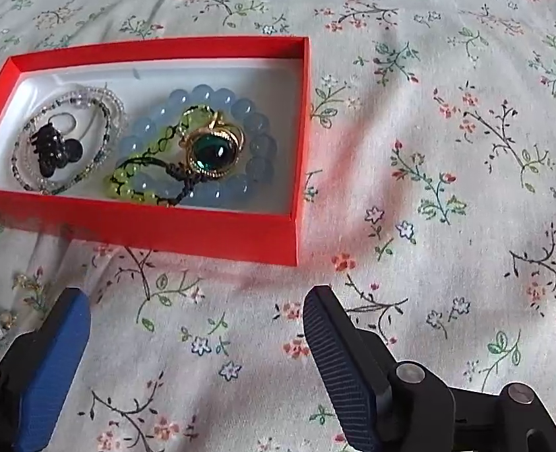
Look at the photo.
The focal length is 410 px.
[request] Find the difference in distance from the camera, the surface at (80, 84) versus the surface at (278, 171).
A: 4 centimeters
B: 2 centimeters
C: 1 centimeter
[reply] A
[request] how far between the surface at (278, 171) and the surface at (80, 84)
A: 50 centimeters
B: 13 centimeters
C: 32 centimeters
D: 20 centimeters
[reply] B
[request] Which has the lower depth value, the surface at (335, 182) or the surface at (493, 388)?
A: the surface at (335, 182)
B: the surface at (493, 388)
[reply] B
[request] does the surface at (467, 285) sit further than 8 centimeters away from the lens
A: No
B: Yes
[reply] B
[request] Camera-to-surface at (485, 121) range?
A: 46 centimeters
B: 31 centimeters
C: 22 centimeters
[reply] C
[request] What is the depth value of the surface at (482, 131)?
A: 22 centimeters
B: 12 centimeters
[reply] A
